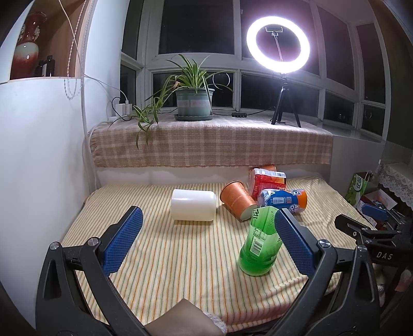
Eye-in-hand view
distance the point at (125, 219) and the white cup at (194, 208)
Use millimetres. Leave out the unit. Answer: 257
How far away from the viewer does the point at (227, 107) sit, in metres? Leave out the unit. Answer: 1.172
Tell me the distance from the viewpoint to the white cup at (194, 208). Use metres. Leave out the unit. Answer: 0.332
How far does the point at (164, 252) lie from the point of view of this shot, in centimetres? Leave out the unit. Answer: 26.3
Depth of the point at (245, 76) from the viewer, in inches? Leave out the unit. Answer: 42.2
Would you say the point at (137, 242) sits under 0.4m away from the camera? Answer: Yes.
